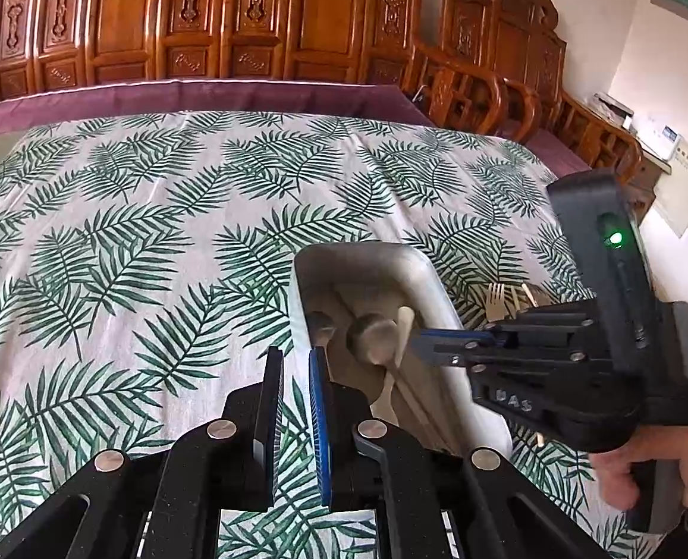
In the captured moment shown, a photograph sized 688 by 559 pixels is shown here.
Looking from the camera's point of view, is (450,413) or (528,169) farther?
(528,169)

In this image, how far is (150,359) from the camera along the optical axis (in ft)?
0.816

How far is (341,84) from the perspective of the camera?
1.118 m

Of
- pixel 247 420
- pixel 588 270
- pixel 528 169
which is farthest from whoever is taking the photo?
pixel 528 169

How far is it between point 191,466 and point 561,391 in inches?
5.10

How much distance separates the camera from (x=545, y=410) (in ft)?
0.404

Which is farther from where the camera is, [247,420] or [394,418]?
[394,418]

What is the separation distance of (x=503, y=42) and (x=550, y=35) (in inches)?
12.02

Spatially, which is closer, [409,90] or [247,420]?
[247,420]

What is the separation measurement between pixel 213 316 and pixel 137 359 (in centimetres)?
7.5

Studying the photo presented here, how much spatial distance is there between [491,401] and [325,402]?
0.093 meters

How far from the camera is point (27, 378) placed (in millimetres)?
201

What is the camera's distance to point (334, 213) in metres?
0.425

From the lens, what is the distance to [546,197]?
0.614 meters

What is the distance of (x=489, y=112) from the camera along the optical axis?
2.643 ft

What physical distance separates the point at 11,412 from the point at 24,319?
0.092 metres

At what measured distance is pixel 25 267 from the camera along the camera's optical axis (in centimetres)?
26.5

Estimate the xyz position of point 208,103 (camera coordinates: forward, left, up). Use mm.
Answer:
(851, 353, 473)

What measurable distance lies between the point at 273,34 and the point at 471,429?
1238 mm

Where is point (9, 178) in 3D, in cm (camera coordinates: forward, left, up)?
(34.8, 48.0, 14.7)

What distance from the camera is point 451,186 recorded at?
0.537m

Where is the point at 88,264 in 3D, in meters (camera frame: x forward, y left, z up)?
(0.291, 0.245, 0.013)

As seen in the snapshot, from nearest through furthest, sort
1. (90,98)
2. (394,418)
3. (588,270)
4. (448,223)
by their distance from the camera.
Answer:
(588,270), (394,418), (448,223), (90,98)
